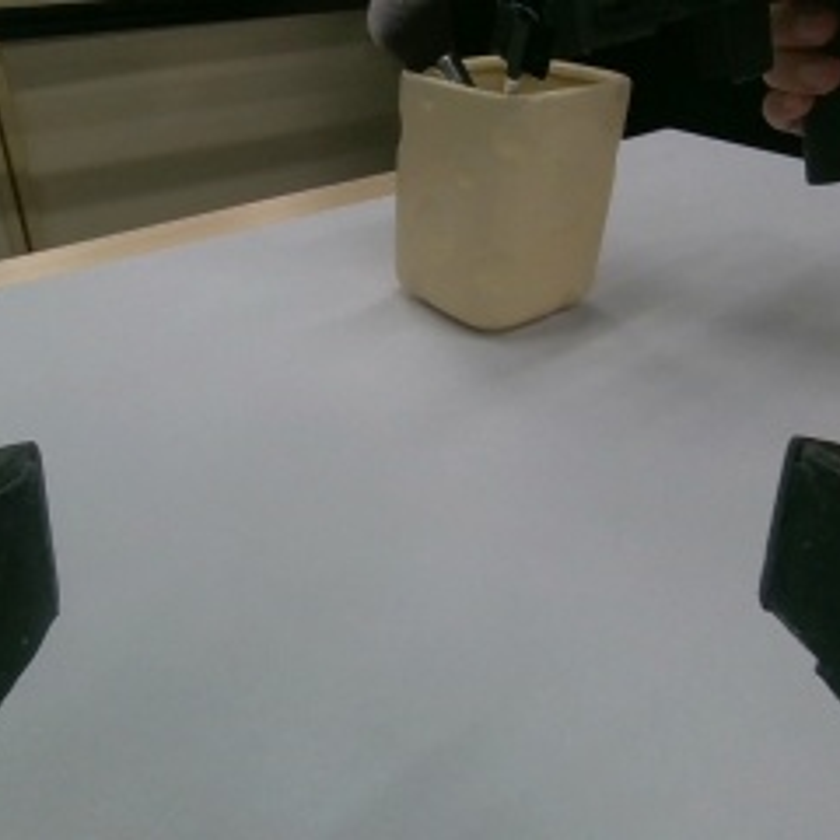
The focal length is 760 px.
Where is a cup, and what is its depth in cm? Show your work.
Position in the image: (505, 176)
Endpoints: (504, 328), (514, 94)
Size in pixels = sqrt((514 - 504)**2 + (328 - 94)**2) = 234 px
Physical size ~ 10.2 cm
Distance from the camera = focal length * physical size / size in pixels = 760 * 10.2 / 234 = 33.1 cm
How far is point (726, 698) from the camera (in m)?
0.20
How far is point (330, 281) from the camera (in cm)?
41.6
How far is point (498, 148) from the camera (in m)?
0.31
